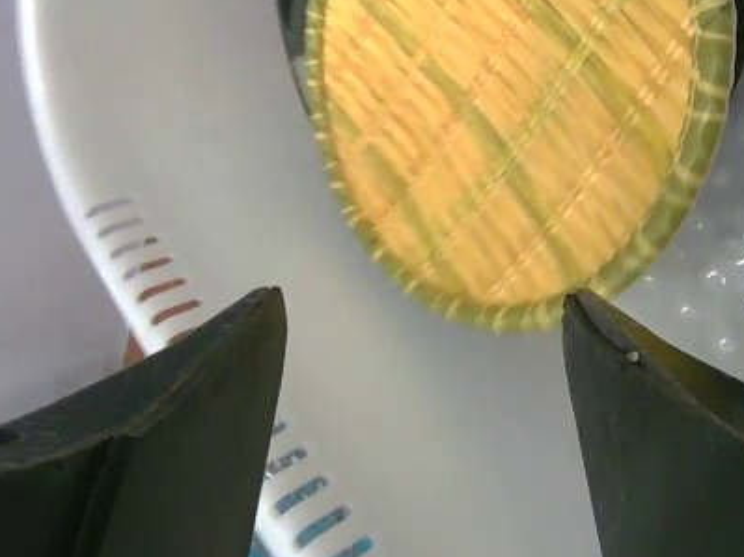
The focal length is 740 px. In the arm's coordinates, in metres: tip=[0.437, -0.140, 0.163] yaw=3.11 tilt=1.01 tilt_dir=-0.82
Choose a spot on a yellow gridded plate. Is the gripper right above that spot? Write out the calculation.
Yellow gridded plate: at (543, 202)
Spot straight below the gripper: (635, 235)
Gap right in the image ~ -0.038 m
Gap up in the image ~ 0.002 m
Image right, in the arm's axes = (cos(yaw), sin(yaw)) = (cos(3.11), sin(3.11)) = (-1.000, 0.032)
Image up, in the arm's axes = (-sin(yaw), cos(yaw)) = (-0.032, -1.000)
Move = gap right * image right + gap up * image up = -0.038 * (-1.000, 0.032) + 0.002 * (-0.032, -1.000) = (0.038, -0.003) m
Goal = tip + move = (0.437, -0.140) + (0.038, -0.003) = (0.475, -0.143) m
Distance to move = sqrt(0.038**2 + (-0.003)**2) = 0.038 m
Lined up (within 0.02 m)? 0.038 >= 0.02, so no
